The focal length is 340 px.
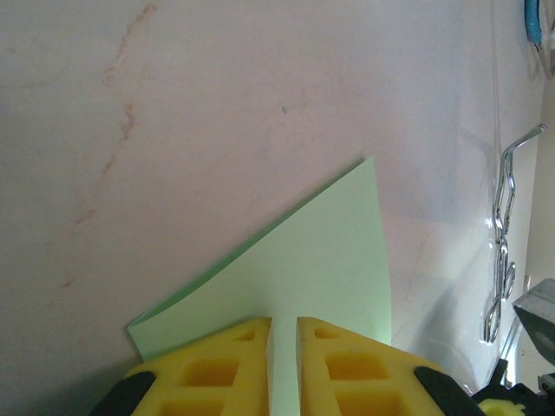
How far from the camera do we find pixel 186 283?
0.076m

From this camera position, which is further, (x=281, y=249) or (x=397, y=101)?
(x=397, y=101)

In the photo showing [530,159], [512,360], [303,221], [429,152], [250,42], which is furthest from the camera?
[512,360]

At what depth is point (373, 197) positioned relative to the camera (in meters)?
0.136

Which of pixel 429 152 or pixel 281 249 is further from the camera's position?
pixel 429 152

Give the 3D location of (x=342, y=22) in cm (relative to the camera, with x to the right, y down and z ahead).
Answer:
(2.1, -5.9, 10.7)

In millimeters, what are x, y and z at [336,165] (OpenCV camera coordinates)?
(20, -14, 114)

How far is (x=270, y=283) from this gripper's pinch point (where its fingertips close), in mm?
14

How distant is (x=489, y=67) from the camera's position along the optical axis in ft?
0.791

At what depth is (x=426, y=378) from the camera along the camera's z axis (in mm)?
60

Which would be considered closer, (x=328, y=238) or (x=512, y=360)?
(x=328, y=238)

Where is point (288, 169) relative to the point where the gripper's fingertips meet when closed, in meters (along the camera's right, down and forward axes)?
(0.001, -0.046, 0.003)

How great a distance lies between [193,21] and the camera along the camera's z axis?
70 millimetres

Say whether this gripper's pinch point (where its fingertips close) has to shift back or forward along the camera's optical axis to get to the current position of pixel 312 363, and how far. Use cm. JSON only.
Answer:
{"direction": "back", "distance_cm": 2.7}

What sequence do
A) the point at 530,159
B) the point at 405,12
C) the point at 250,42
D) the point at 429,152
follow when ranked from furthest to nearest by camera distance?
the point at 530,159
the point at 429,152
the point at 405,12
the point at 250,42

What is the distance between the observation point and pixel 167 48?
0.067 metres

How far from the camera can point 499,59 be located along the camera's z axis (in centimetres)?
25.9

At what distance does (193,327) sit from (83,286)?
0.091ft

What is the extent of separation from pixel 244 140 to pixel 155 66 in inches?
1.03

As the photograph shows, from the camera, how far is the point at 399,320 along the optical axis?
0.562 feet

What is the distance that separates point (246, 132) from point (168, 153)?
0.022 meters

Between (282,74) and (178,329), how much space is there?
0.225ft

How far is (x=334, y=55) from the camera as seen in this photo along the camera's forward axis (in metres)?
0.106

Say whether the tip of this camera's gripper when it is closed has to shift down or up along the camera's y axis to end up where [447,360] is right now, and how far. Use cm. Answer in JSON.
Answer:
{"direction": "down", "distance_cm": 7.9}

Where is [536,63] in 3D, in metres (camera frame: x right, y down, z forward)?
(0.290, -0.162, 0.379)

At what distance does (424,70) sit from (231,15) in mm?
116

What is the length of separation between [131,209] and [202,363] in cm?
3.5
